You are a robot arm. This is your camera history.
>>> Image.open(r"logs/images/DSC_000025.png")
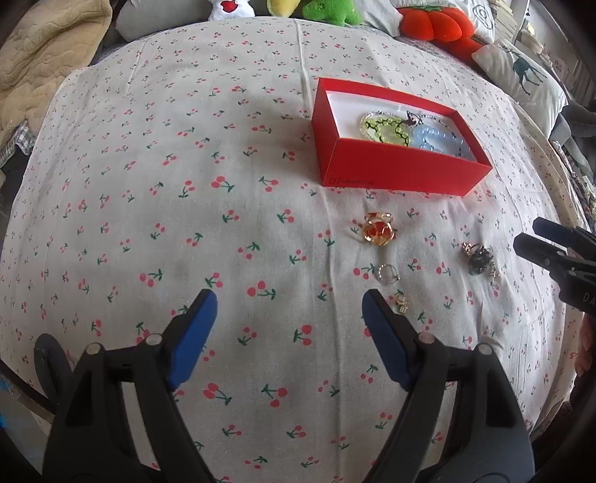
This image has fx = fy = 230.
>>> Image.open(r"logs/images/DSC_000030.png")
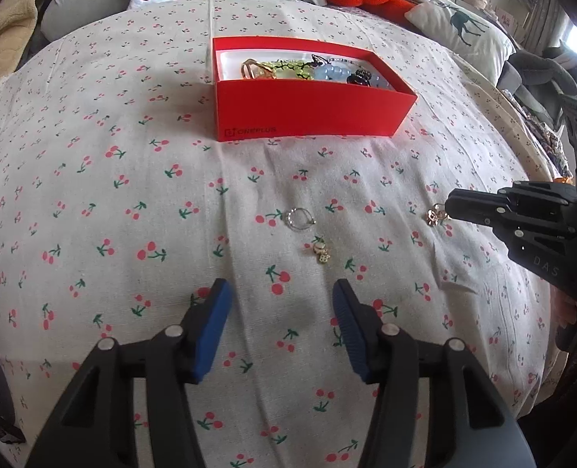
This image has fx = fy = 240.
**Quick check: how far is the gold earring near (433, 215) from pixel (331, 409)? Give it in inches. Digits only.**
6.6

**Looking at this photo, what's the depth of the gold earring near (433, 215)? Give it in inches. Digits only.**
7.0

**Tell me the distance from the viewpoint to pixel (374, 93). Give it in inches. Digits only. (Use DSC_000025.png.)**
7.5

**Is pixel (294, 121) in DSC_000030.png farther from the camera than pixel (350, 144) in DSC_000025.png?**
Yes

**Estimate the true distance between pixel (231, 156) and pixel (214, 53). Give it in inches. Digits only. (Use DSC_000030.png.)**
3.6

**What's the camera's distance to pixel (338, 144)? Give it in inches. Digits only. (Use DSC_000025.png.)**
5.8

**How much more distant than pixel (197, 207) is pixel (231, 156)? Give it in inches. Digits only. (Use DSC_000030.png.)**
1.0

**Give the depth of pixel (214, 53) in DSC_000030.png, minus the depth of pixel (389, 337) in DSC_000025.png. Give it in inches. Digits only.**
2.7

